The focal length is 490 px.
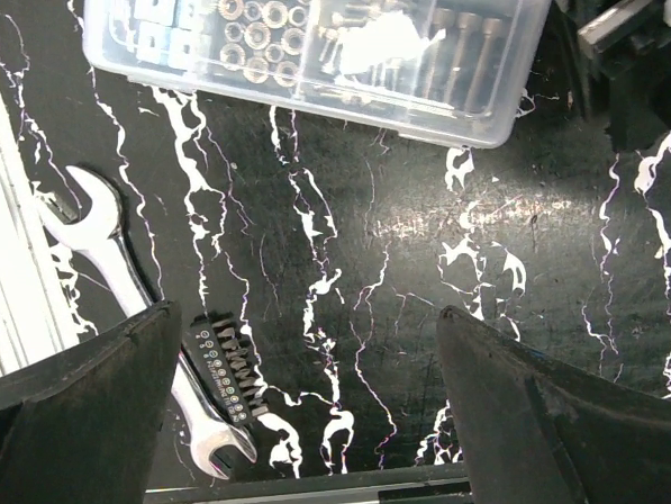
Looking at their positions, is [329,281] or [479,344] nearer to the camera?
[479,344]

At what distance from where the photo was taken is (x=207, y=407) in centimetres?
31.6

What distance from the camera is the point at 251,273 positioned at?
0.295 m

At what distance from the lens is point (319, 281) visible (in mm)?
297

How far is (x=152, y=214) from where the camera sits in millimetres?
282

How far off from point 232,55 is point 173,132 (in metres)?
0.054

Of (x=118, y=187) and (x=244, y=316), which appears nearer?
(x=118, y=187)

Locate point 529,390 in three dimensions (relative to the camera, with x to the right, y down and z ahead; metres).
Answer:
(0.034, 0.025, 0.087)

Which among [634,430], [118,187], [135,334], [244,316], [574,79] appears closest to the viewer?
[634,430]

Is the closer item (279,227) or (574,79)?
(574,79)

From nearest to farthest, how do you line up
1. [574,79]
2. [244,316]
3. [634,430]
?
[634,430], [574,79], [244,316]

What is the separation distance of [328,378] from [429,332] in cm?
7.2

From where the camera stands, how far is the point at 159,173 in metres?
0.275

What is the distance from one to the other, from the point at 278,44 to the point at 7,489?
23.7 centimetres

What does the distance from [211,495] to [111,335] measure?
11.29 inches

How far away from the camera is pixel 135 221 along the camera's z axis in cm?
28.4

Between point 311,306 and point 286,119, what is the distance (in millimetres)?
113

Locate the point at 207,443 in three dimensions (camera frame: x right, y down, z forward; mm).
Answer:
(-87, 129, 323)

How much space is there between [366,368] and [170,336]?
0.196m

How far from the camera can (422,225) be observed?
0.943 feet

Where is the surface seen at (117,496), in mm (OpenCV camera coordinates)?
(-47, 53, 102)

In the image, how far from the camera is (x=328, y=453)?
0.336 metres

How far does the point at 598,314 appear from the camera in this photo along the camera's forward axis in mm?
307
